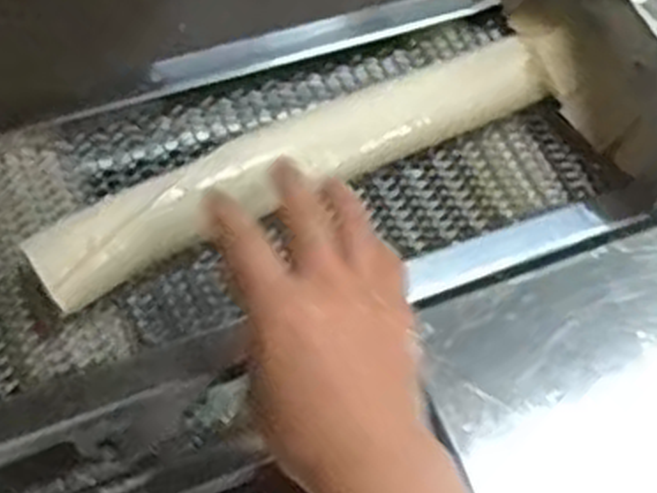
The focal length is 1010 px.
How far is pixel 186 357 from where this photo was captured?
55.6 centimetres

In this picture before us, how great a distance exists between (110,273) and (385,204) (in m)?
0.17

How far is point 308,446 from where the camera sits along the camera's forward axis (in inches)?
17.33

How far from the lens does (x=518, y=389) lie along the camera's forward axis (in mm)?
564

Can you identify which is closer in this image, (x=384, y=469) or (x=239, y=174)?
(x=384, y=469)

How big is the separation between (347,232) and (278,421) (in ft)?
0.35

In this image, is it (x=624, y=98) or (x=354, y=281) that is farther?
(x=624, y=98)

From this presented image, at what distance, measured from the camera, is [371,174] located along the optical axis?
0.62m

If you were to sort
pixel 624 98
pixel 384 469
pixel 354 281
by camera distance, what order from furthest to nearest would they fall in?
1. pixel 624 98
2. pixel 354 281
3. pixel 384 469

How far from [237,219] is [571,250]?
21.9cm

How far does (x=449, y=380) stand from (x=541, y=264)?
0.10 metres

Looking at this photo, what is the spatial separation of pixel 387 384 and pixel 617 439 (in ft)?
0.59

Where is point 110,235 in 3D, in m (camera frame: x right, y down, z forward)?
(-0.118, -0.006, 0.556)

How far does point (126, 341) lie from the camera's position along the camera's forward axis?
57.8 centimetres

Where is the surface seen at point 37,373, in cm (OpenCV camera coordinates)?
(-15.8, 6.9, 56.2)

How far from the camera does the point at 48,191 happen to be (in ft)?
2.04

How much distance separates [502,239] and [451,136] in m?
0.08

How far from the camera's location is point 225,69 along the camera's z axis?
0.65 m

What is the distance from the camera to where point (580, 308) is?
58.5cm

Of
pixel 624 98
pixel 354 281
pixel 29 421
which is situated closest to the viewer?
pixel 354 281

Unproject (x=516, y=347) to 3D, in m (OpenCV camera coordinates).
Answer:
(0.108, 0.058, 0.573)

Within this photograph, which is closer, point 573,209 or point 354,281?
point 354,281

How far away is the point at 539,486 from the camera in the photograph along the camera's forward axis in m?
0.56
